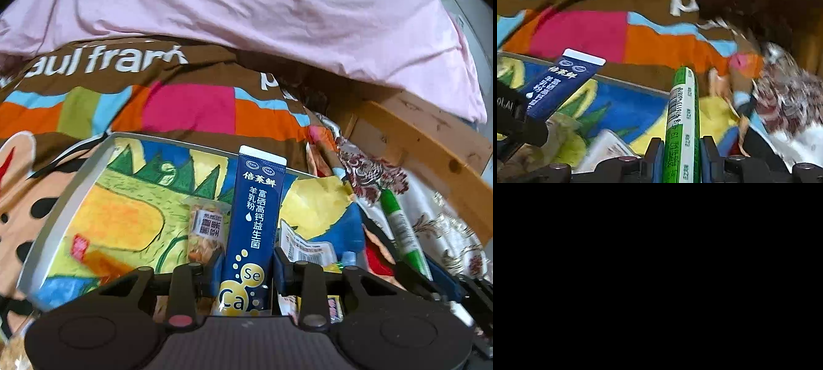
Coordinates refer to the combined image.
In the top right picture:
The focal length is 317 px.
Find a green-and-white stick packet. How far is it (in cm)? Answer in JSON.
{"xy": [683, 141], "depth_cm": 13.7}
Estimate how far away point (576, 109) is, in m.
0.362
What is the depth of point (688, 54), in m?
0.451
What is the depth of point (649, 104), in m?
0.361
